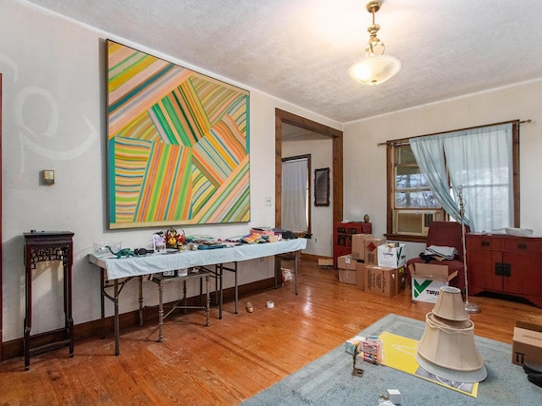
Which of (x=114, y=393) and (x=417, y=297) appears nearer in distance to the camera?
(x=114, y=393)

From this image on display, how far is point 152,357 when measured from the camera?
2363 mm

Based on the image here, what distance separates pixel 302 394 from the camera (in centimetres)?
186

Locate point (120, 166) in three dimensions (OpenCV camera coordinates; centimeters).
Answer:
(-147, -35, 287)

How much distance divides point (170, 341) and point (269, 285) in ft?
6.41

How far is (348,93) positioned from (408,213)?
2345 mm

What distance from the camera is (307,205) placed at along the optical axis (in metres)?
6.54

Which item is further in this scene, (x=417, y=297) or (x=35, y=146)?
(x=417, y=297)

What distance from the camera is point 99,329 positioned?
9.02 ft

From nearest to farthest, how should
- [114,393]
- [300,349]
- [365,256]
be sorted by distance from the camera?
1. [114,393]
2. [300,349]
3. [365,256]

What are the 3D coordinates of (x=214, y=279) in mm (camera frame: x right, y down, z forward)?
(-719, 976, 3754)

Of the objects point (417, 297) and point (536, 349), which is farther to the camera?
point (417, 297)

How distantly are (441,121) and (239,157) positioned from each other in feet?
11.0

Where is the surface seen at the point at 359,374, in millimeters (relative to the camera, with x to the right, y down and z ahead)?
(627, 1213, 2055)

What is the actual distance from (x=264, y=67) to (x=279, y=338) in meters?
3.01

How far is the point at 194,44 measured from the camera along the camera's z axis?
9.94 feet

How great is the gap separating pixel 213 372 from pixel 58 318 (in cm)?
151

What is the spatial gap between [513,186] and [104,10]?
5.21 m

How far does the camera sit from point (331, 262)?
18.6ft

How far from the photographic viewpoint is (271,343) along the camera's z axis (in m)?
2.57

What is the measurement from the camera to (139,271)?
2483 millimetres

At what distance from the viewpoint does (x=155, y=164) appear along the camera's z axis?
10.2 ft

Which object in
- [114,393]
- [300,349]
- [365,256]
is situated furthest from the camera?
[365,256]
